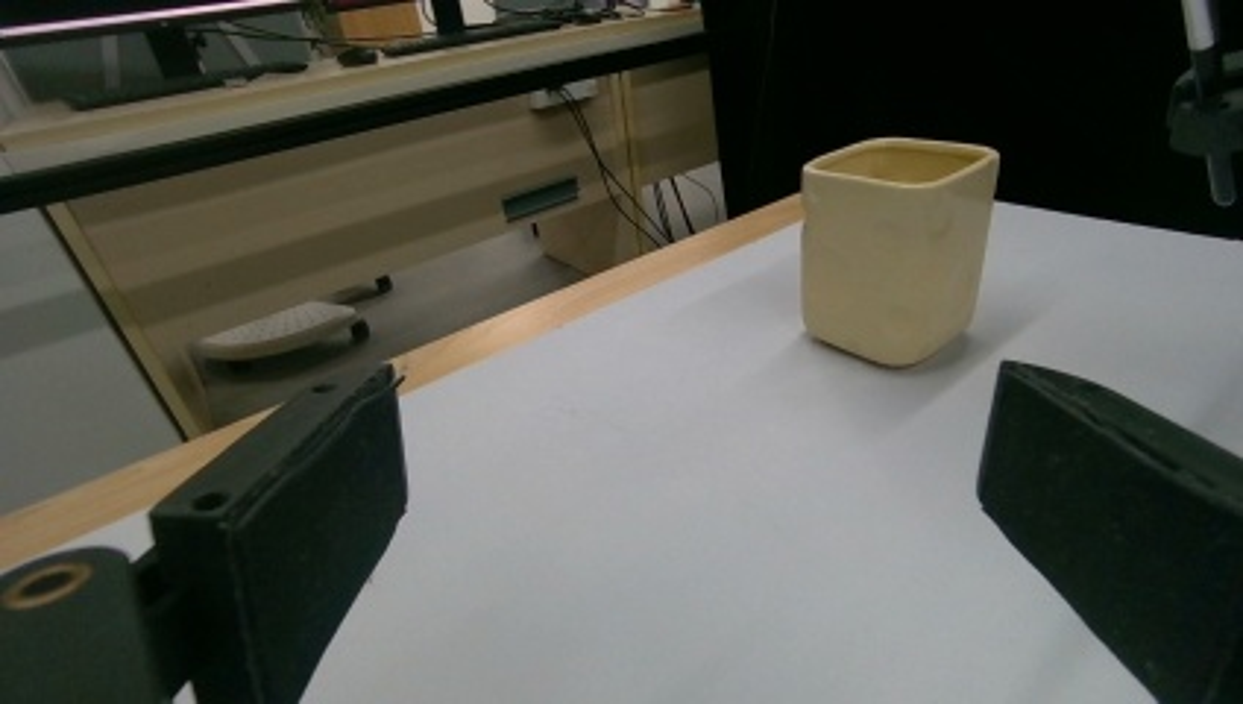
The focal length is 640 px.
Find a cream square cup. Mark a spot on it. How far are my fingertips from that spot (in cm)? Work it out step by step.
Where the fingertips would meet: at (676, 394), depth: about 11.4 cm
Cream square cup: at (898, 192), depth: about 30.9 cm
Forward = object depth - fingertip depth = 30.9 - 11.4 = 19.5 cm
Right of the fingertips: about 12.5 cm
Down from the fingertips: about -8.6 cm
Straight-line distance = sqrt(forward^2 + right^2 + down^2) = sqrt(19.5^2 + 12.5^2 + (-8.6)^2) = 24.7 cm
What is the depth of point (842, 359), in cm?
38.1
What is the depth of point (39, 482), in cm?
114.7
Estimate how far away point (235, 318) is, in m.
1.27
